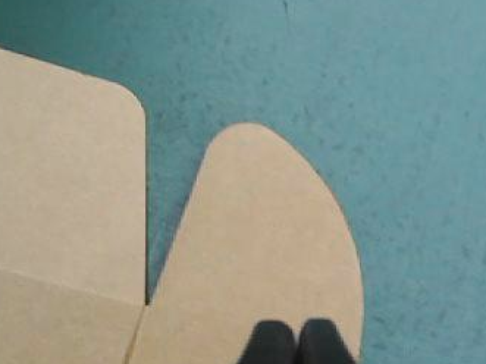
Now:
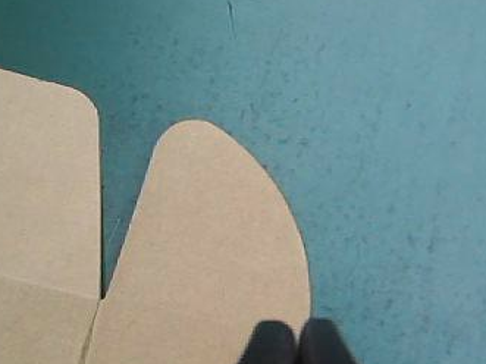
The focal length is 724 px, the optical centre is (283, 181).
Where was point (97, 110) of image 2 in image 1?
[143, 108]
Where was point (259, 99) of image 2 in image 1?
[312, 102]
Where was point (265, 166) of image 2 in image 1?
[317, 172]
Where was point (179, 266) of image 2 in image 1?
[228, 273]
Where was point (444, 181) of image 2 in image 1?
out of view
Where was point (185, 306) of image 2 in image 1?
[234, 315]
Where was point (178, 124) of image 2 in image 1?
[230, 126]
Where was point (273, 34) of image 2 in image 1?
[328, 35]
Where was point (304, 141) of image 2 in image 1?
[358, 148]
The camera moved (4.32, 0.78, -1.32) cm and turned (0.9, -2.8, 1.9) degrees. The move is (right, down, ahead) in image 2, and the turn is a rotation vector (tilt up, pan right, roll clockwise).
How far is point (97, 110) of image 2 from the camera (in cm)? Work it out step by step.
In image 1: (143, 108)
Lens distortion: small
With the camera's turn undone = (143, 108) rotated by (-0.9, 2.8, -1.9) degrees = (177, 124)
Parallax in x = 177 − 97 = 80 px
Pixels from centre = 177 − 283 = -106 px
Depth = (focal length × move right − pixels from centre × move ahead) / parallax = (724 × 4.32 − (-106) × (-1.32)) / 80 = (3127.68 − 139.92) / 80 = 2987.76 / 80 = 37.3 cm
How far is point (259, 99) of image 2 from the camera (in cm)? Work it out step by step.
In image 1: (312, 102)
Lens distortion: small
With the camera's turn undone = (312, 102) rotated by (-0.9, 2.8, -1.9) degrees = (345, 112)
Parallax in x = 345 − 259 = 86 px
Pixels from centre = 345 − 283 = 62 px
Depth = (focal length × move right − pixels from centre × move ahead) / parallax = (724 × 4.32 − 62 × (-1.32)) / 86 = (3127.68 − (-81.84)) / 86 = 3209.52 / 86 = 37.3 cm
